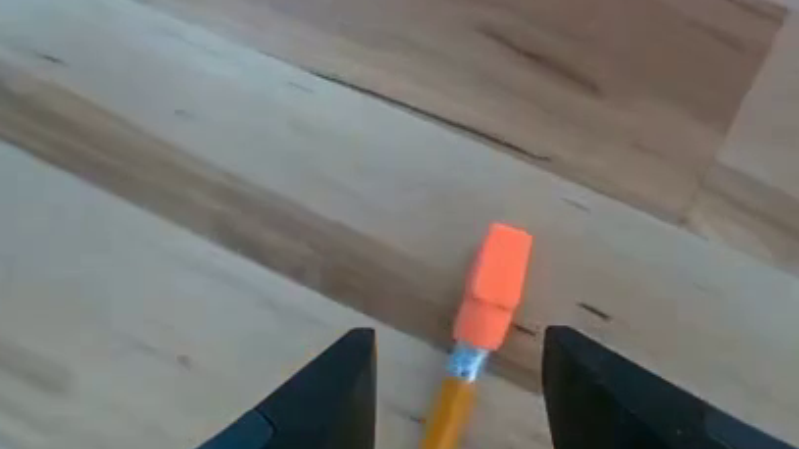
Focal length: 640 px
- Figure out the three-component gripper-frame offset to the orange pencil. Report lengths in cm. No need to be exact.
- 1 cm right, then 1 cm up, then 2 cm forward
